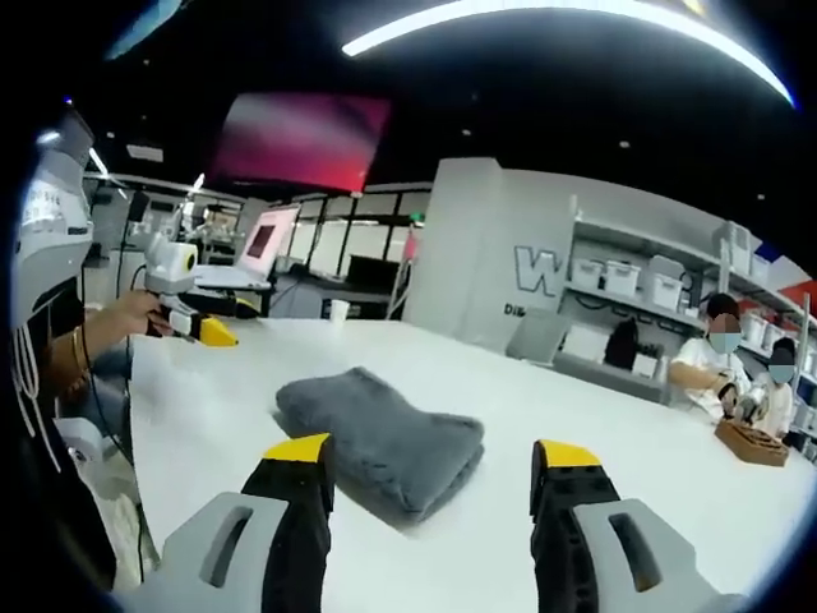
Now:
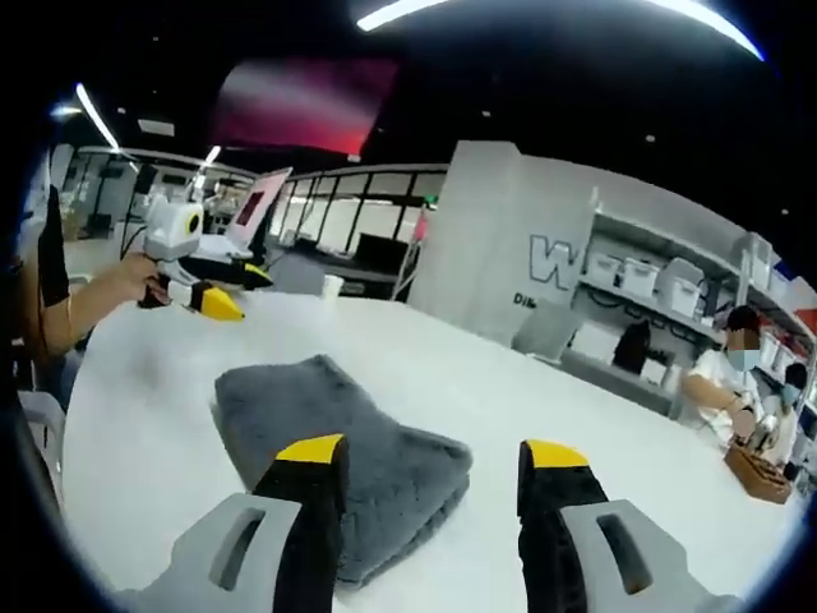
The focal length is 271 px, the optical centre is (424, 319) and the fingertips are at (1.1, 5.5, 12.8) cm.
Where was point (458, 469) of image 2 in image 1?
[475, 436]
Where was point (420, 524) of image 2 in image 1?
[452, 477]
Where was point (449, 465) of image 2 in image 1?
[468, 434]
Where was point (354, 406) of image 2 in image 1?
[389, 403]
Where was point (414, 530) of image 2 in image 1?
[448, 482]
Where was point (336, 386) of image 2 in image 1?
[374, 389]
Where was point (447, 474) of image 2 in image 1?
[467, 441]
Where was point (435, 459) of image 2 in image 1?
[456, 431]
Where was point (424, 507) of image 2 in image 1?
[452, 467]
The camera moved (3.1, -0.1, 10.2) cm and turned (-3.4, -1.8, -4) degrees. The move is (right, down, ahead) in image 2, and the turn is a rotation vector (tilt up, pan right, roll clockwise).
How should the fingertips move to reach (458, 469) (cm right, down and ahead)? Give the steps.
Match in image 1: (475, 436)
Lens distortion: too large to triangulate
Estimated depth: about 21.1 cm
Right of the camera: about 3.0 cm
Down from the camera: about 13.2 cm
Offset = (right, down, depth) - fingertips = (3.0, 13.2, 21.1) - (1.1, 5.5, 12.8) = (1.9, 7.7, 8.3) cm
Between the fingers? no
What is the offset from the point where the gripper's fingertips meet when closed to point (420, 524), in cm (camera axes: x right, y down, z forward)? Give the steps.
Match in image 1: (452, 477)
Lens distortion: too large to triangulate
Estimated depth: about 15.7 cm
Right of the camera: about -0.3 cm
Down from the camera: about 15.0 cm
Offset = (right, down, depth) - fingertips = (-0.3, 15.0, 15.7) - (1.1, 5.5, 12.8) = (-1.4, 9.5, 2.9) cm
Between the fingers? no
